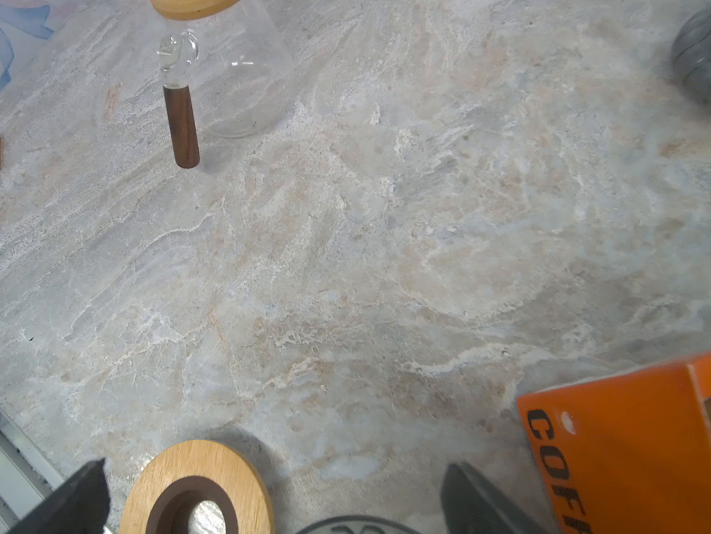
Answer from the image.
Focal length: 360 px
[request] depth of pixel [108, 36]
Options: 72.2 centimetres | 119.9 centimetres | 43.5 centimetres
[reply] 43.5 centimetres
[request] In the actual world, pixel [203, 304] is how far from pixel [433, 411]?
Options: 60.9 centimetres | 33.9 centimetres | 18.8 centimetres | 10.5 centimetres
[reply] 18.8 centimetres
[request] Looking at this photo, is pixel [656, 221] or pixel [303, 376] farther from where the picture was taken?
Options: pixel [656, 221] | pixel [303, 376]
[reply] pixel [656, 221]
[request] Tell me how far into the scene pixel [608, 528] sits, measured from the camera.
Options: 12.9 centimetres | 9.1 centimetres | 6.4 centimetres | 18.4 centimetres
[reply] 18.4 centimetres
